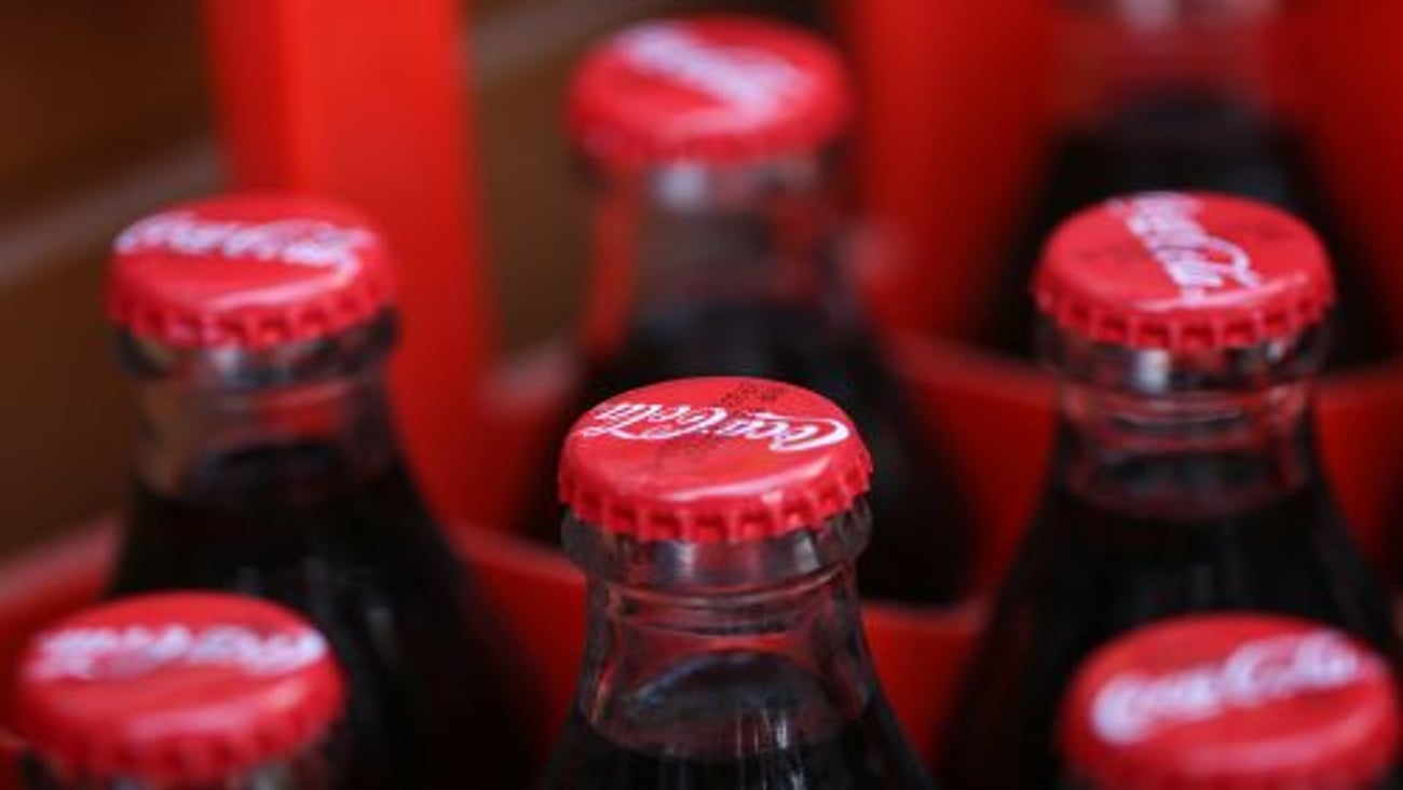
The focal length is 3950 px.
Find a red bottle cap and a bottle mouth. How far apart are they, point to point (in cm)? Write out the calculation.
Red bottle cap: pixel (711, 462), depth ≈ 35.9 cm
Bottle mouth: pixel (719, 556), depth ≈ 36.0 cm
Offset across the image ≈ 0.9 cm
Depth offset = 36.0 - 35.9 = 0.1 cm
Distance = √(offset across the image² + depth offset²) = √(0.9² + 0.1²) = 0.9 cm
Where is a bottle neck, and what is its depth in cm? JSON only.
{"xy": [723, 639], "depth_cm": 36.8}
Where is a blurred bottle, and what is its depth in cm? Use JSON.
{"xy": [745, 257], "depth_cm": 46.3}
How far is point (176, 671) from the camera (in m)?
0.359
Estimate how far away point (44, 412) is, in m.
0.511
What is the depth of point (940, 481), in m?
0.484
